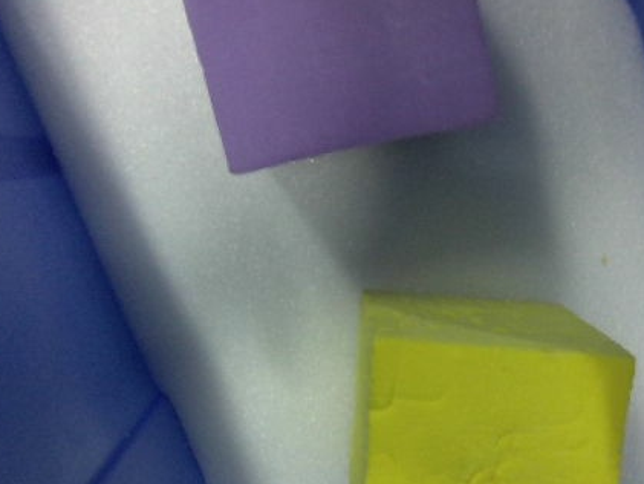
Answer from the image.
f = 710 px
From where the picture was taken, the yellow block at (488, 444) is about 155 millimeters away.
The purple block at (329, 25) lies at roughly 143 millimeters from the camera.
The yellow block at (488, 444) and the spot at (40, 366) sit about 102 millimeters from each other.
The camera sees the spot at (468, 382) at a depth of 154 millimeters.
Between the spot at (130, 181) and the spot at (519, 354), the one closer to the camera is the spot at (519, 354).
